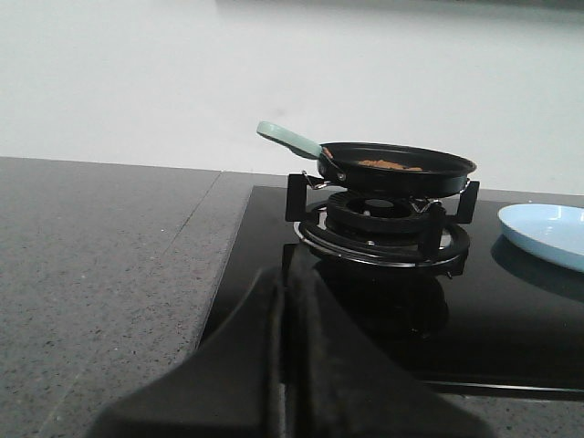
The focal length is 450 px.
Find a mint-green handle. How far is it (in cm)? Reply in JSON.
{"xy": [305, 148], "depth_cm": 38.6}
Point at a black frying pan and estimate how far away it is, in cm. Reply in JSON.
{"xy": [441, 178], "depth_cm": 39.2}
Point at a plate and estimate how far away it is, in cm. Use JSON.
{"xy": [548, 232], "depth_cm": 51.4}
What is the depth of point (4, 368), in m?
0.25
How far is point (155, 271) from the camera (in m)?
0.38
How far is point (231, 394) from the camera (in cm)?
6.3
